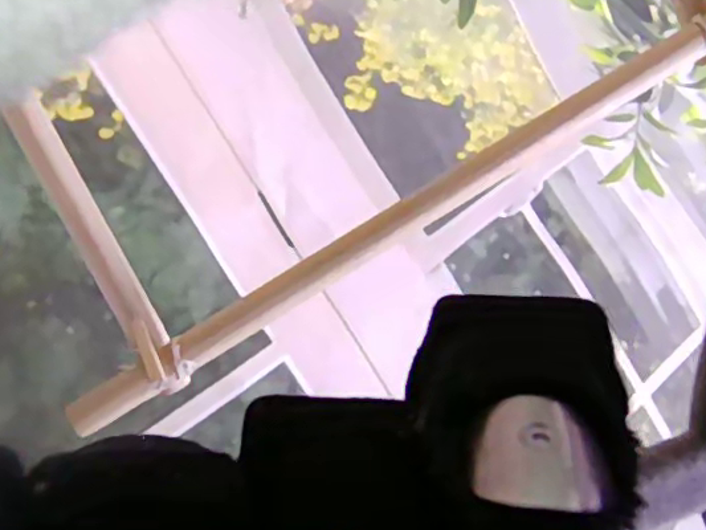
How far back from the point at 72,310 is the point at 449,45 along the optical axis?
About 13.0 cm
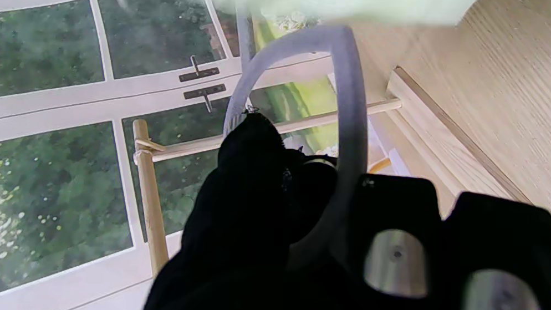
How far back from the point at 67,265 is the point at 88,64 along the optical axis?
About 14.7 cm
